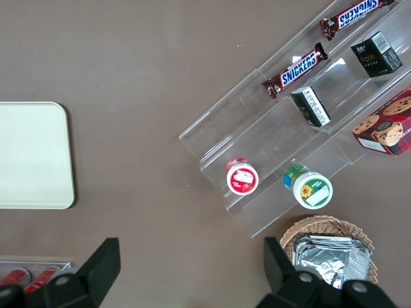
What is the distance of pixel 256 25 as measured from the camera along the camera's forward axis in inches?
21.28

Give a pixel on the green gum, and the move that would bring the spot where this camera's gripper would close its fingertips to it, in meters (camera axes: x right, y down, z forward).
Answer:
[311, 190], offset (0.161, 0.000, 0.208)

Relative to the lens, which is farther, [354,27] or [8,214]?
[8,214]

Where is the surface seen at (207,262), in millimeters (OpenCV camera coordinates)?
(-2, 283, 643)

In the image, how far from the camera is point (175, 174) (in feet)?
1.984

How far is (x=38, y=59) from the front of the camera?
0.564 meters

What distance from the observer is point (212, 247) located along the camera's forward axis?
2.085 ft

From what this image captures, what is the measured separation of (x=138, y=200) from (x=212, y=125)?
0.866ft

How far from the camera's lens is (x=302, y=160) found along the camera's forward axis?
0.445m

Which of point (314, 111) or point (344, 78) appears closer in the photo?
point (314, 111)

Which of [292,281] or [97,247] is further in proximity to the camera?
[97,247]

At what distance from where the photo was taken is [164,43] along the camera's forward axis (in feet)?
1.812

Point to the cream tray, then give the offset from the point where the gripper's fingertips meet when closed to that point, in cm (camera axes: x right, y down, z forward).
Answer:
(32,154), offset (-42.3, -5.3, 44.8)

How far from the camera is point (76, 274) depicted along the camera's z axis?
0.100 m

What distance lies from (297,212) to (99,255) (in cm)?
57.4

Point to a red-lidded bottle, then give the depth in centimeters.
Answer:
[242, 178], 42.4 centimeters

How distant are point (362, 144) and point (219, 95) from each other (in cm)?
30.6

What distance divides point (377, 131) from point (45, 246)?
79.1 cm

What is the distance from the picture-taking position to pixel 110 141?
0.594m

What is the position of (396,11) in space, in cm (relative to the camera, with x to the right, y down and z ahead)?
(36.7, -28.0, 48.0)
